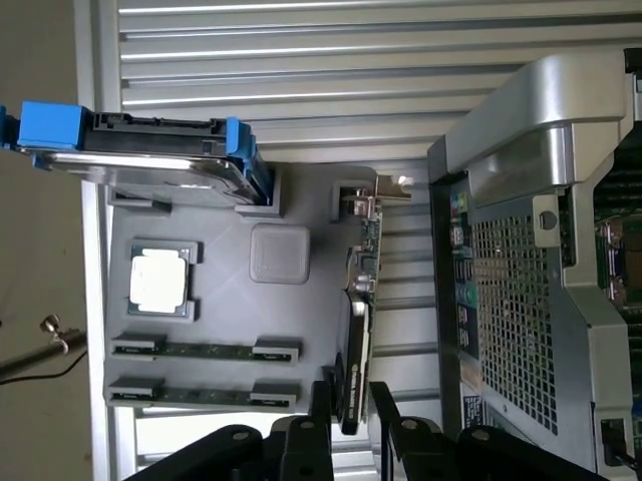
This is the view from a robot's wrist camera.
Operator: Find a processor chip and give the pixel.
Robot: [161, 282]
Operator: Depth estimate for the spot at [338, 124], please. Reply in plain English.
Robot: The spot at [338, 124] lies at roughly 13.4in from the camera.
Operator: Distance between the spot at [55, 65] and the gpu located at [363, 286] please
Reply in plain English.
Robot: The gpu located at [363, 286] lies at a distance from the spot at [55, 65] of about 54.4in.
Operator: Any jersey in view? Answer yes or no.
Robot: No
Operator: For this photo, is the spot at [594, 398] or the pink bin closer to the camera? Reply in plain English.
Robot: I can't see the pink bin here.
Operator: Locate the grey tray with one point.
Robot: [230, 313]
